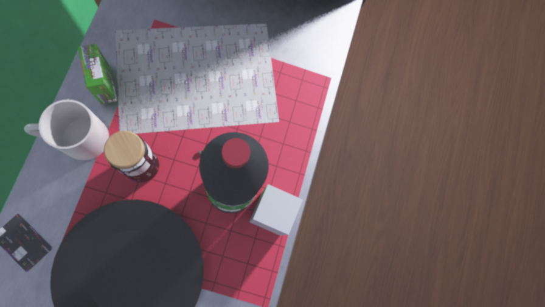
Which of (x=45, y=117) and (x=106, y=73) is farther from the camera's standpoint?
(x=106, y=73)

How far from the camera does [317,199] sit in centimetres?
142.8

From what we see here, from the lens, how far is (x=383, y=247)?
1419 millimetres

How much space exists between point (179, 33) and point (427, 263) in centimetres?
118.1

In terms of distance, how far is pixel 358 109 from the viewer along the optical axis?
152.5cm

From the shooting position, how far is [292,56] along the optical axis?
79.3 cm

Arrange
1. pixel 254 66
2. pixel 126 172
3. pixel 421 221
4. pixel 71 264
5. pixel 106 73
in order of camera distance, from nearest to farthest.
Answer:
pixel 126 172
pixel 71 264
pixel 106 73
pixel 254 66
pixel 421 221

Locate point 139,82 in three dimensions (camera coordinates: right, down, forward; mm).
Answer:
(-252, -134, 742)

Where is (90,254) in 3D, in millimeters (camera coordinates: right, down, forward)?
(-308, 170, 662)

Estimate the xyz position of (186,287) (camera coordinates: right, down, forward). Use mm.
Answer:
(-146, 227, 662)

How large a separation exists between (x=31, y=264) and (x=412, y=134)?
1.318 metres

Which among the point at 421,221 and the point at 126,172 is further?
the point at 421,221

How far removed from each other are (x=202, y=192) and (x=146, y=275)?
0.550 ft

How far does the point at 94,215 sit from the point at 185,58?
336 millimetres

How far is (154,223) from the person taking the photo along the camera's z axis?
0.680m

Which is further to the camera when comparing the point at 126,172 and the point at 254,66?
the point at 254,66

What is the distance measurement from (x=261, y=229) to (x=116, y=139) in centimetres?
29.6

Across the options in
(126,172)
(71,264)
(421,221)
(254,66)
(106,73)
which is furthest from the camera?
(421,221)

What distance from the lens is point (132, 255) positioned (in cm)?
67.0

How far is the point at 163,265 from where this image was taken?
26.49 inches

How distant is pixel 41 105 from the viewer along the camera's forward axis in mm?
1174

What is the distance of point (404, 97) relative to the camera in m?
1.560

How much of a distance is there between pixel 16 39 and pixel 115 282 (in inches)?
27.63
